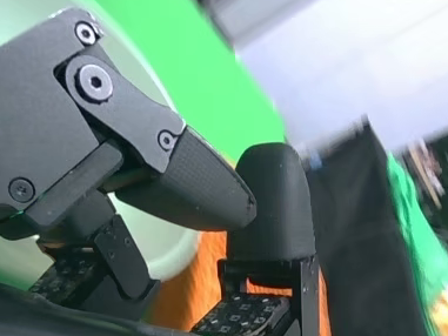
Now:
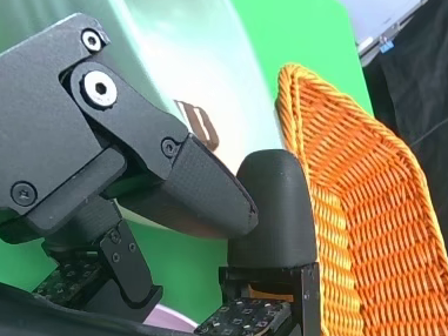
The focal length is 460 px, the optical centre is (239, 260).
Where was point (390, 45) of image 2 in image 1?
[320, 164]
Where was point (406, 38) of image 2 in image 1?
[332, 159]
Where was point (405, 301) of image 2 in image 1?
out of view
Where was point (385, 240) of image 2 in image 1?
hidden
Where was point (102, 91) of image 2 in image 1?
moved
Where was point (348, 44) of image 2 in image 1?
hidden
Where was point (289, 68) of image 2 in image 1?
hidden
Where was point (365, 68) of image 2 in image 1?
hidden
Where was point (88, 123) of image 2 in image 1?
on the gripper
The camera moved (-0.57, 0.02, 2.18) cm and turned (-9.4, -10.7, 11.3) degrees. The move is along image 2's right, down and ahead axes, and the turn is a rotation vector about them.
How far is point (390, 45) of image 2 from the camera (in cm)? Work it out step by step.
Match in image 1: (320, 164)
Lens distortion: small
With the camera's turn undone = (320, 164) rotated by (9.4, 10.7, -11.3) degrees = (388, 50)
Parallax in y = 50 - 45 = 5 px, too small to triangulate
Estimated depth ~ 108.9 cm
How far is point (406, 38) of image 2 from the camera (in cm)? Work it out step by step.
Match in image 1: (332, 159)
Lens distortion: small
With the camera's turn undone = (332, 159) rotated by (9.4, 10.7, -11.3) degrees = (401, 41)
Parallax in x = 401 - 406 = -5 px, too small to triangulate
Estimated depth ~ 106.2 cm
